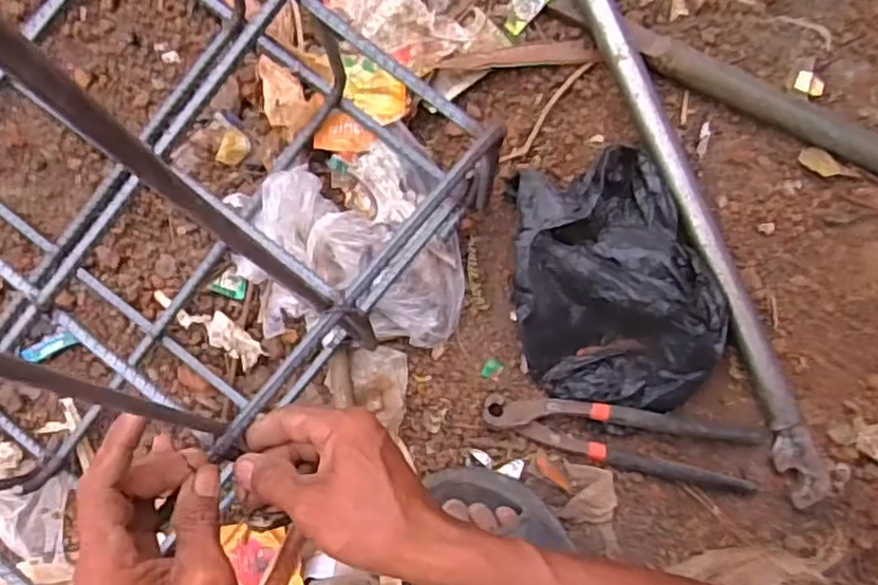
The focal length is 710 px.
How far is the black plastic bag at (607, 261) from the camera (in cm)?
55.2
